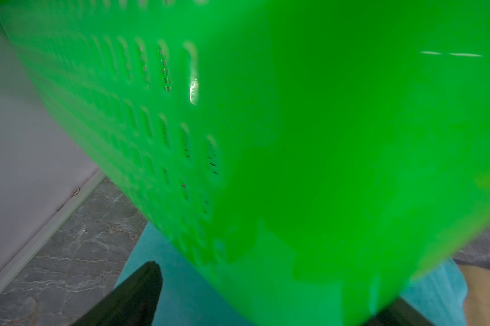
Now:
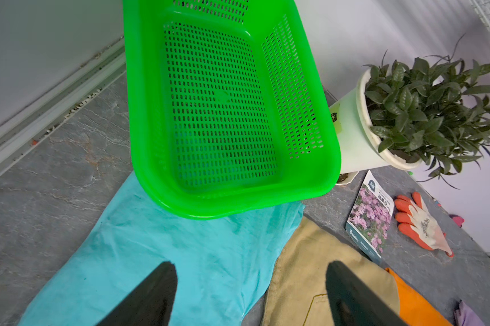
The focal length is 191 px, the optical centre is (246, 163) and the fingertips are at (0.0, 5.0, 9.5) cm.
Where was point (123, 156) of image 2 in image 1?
[94, 306]
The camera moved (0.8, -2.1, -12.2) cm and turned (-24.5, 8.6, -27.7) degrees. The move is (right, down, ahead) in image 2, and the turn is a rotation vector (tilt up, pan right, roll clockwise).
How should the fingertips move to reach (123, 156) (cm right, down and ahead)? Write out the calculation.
In image 1: (94, 306)
Lens distortion: small
Corrected for the turn = (94, 306) rotated by (24.5, -8.6, 27.7) degrees = (33, 131)
Disparity in x = 33 − 123 = -90 px
Pixels from centre = 33 − 246 = -213 px
Depth = (focal length × move right − pixels from centre × move ahead) / disparity = (191 × 0.8 − (-213) × (-12.2)) / (-90) = (152.8 − 2598.6) / (-90) = -2445.8 / (-90) = 27.2 cm
Right of the camera = (x − centre x) × depth / focal length = (123 − 246) × 27.2 / 191 = -17.5 cm
Down from the camera = (y − centre y) × depth / focal length = (156 − 163) × 27.2 / 191 = -1.0 cm
Offset = (right, down, depth) − fingertips = (-17.5, -1.0, 27.2) − (0.0, 5.0, 9.5) = (-17.5, -6.0, 17.7) cm
Between the fingers? no
